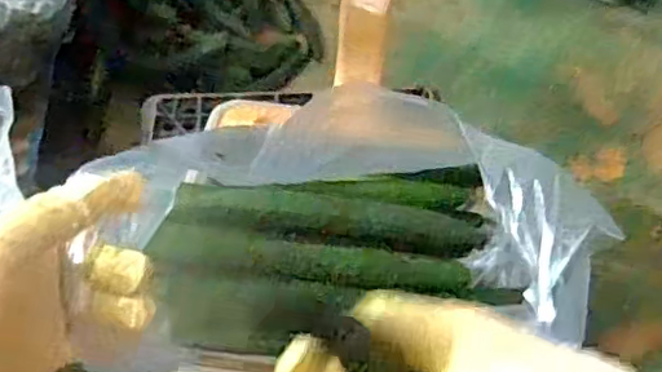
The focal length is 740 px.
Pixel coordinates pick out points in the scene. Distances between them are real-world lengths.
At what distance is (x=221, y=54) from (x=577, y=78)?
675 millimetres

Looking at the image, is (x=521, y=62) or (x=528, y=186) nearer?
(x=528, y=186)

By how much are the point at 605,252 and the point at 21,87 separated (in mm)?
899

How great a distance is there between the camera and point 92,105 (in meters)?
1.25

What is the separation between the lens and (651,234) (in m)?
1.15

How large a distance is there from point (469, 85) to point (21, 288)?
114.4 centimetres

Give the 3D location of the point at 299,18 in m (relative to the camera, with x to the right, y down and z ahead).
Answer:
(-0.059, -0.327, 1.447)

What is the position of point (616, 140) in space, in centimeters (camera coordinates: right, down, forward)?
(52.3, -8.4, 132.0)

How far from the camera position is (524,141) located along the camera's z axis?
4.308 feet

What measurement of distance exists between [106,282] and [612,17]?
134.4 cm

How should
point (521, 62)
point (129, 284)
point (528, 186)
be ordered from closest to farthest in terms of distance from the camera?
1. point (129, 284)
2. point (528, 186)
3. point (521, 62)

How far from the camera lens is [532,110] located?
1.32 m

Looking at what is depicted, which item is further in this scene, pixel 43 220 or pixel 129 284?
pixel 129 284

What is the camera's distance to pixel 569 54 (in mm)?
1429

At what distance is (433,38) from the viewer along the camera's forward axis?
1.43 metres

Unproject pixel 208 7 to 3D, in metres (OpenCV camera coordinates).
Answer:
(-0.200, -0.299, 1.249)

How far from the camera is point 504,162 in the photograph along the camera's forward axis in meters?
0.48

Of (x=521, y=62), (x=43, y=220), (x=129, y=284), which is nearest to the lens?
(x=43, y=220)

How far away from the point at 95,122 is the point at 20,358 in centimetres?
95.1

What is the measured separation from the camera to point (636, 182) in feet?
4.08

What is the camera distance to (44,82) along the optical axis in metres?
1.00

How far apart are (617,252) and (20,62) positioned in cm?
91.8

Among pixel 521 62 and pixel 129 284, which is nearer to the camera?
pixel 129 284
